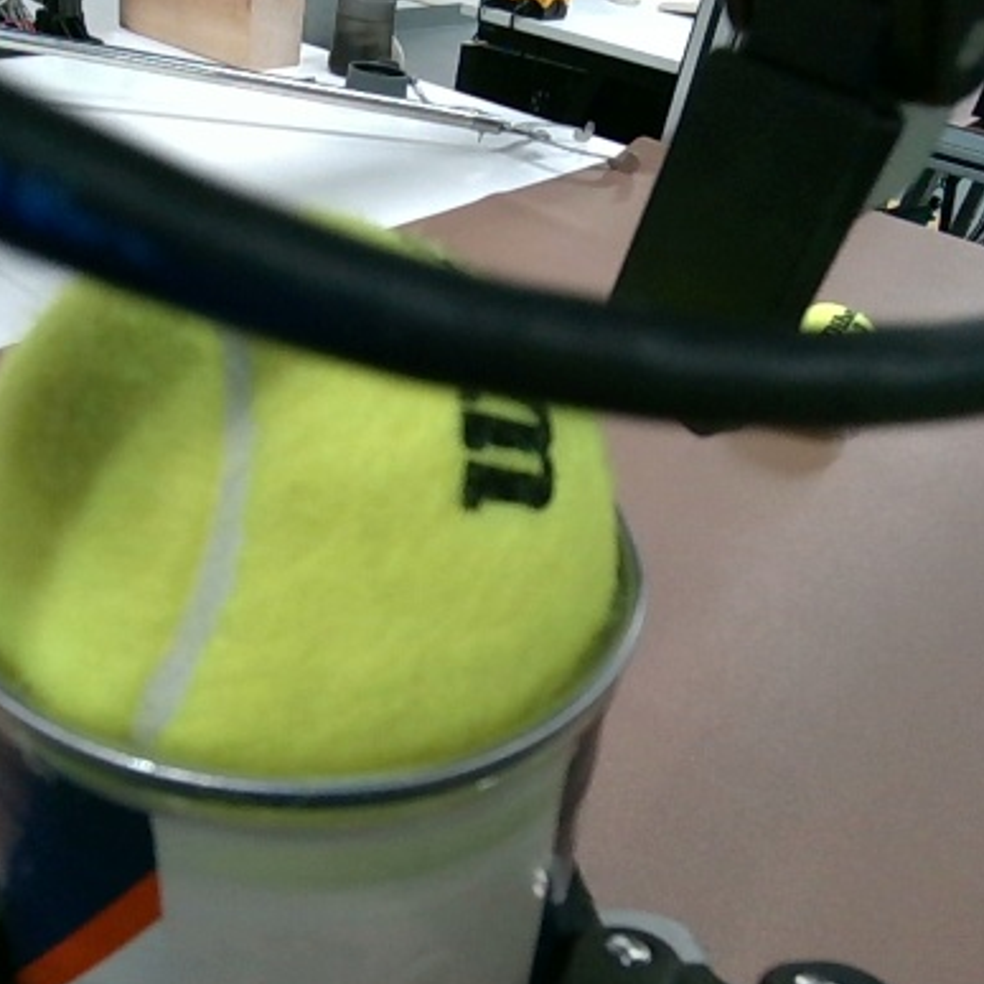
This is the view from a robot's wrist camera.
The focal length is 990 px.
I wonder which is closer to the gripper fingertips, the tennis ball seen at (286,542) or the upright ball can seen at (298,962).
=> The upright ball can
